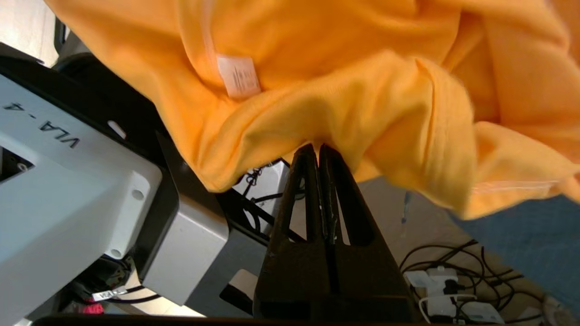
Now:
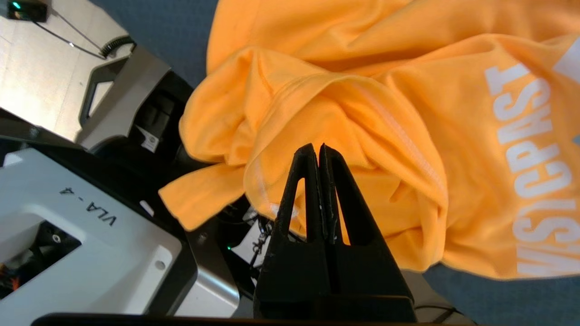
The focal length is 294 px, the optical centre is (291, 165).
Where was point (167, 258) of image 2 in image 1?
[144, 187]
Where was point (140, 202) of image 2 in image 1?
[109, 122]
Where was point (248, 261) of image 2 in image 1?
[240, 191]
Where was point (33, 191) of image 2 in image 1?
out of view
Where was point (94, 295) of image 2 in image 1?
[47, 223]
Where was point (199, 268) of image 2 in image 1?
[182, 198]
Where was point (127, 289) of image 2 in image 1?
[99, 219]
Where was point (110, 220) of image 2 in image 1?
[71, 141]
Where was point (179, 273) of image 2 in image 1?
[161, 204]
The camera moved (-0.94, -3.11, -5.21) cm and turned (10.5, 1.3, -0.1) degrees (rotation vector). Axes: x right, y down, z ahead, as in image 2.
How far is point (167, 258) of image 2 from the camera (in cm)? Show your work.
Same point in image 1: (144, 187)
Lens distortion: small
Without the rotation = (144, 187) rotated by (-10.5, -1.3, 0.1) degrees = (131, 243)
Shift in x = 131 - 167 = -36 px
Pixels from centre = 131 - 291 = -160 px
Depth = (focal length * move right - pixels from centre * move ahead) / shift = (294 * (-0.94) - (-160) * (-5.21)) / (-36) = (-276.36 - 833.6) / (-36) = -1109.96 / (-36) = 30.8 cm
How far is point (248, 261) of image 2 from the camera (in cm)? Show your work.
Same point in image 1: (240, 191)
Lens distortion: small
Without the rotation = (240, 191) rotated by (-10.5, -1.3, 0.1) degrees = (231, 247)
Shift in x = 231 - 248 = -17 px
Pixels from centre = 231 - 291 = -60 px
Depth = (focal length * move right - pixels from centre * move ahead) / shift = (294 * (-0.94) - (-60) * (-5.21)) / (-17) = (-276.36 - 312.6) / (-17) = -588.96 / (-17) = 34.6 cm
